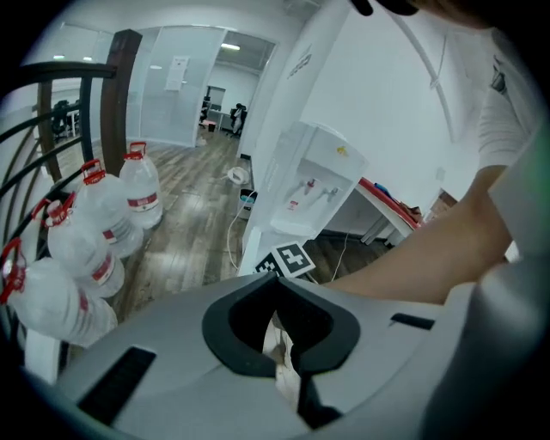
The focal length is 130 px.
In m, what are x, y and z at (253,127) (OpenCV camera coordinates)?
(-0.433, -1.706, 2.124)

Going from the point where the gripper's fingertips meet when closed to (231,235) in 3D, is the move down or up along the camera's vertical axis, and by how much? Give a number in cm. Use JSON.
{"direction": "down", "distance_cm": 8.3}

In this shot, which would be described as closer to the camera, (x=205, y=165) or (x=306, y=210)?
(x=306, y=210)

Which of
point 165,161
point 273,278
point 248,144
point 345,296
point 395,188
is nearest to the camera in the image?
point 345,296

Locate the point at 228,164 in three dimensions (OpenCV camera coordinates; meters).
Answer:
(-0.800, -0.900, 2.001)

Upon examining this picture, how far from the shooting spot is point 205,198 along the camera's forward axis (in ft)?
3.86

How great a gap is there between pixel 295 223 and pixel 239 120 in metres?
4.64

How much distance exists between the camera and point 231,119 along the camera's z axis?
3.76 metres

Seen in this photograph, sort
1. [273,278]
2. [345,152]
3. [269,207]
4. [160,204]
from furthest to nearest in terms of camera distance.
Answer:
[160,204], [269,207], [345,152], [273,278]

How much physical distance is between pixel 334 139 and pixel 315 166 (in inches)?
3.96

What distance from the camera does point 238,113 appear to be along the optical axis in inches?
137.89

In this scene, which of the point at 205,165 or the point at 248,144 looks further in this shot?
the point at 248,144

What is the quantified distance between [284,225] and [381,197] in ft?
1.69

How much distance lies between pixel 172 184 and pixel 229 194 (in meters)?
0.63

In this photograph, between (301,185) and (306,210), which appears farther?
(306,210)

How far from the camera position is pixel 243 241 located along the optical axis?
0.92m

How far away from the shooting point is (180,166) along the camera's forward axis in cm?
145.2

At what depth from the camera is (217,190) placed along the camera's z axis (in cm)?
135.4

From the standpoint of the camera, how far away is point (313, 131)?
31.2cm

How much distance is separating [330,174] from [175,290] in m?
0.91

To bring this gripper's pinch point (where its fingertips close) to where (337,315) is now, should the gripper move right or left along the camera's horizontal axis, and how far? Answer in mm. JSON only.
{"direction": "right", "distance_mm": 21}

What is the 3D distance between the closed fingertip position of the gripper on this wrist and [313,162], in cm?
37.1

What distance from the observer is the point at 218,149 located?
2.50 m

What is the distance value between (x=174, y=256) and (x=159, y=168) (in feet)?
4.37

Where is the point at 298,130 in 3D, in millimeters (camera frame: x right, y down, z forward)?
(68, -268, 346)

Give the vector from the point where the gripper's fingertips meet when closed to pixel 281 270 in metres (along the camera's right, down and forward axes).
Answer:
(0.000, 0.029, 0.086)

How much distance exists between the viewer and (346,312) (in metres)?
0.05
